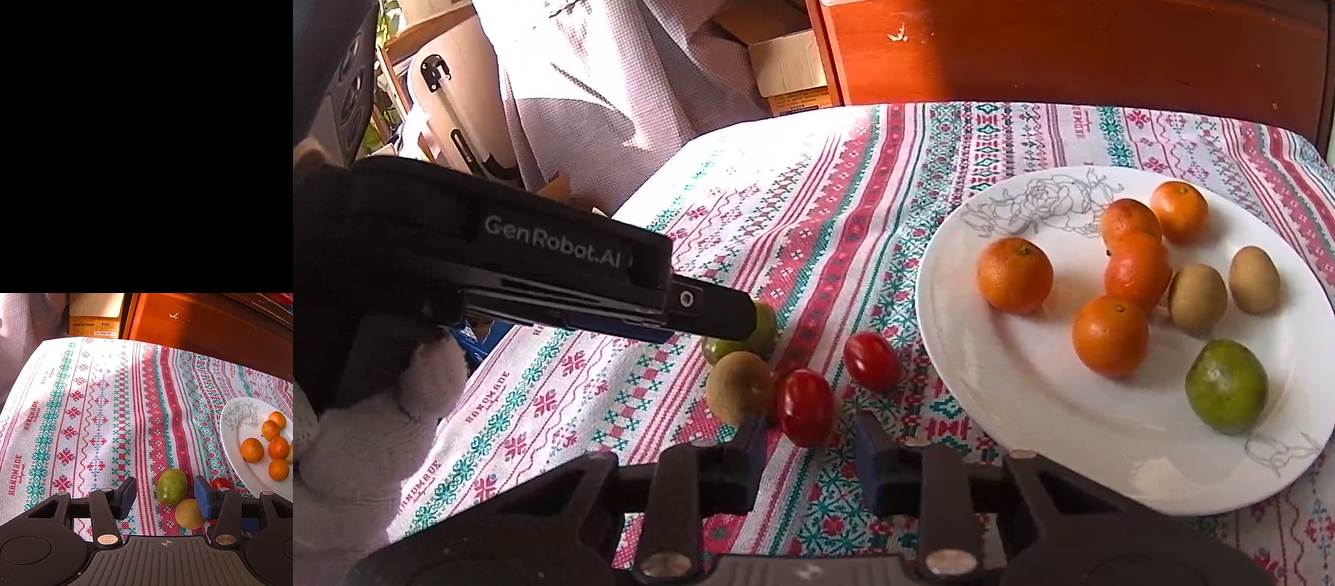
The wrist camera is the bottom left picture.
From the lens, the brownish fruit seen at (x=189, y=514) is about 0.161 m away.
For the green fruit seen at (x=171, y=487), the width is 0.027 m.
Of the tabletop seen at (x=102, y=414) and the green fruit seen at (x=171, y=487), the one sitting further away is the tabletop.
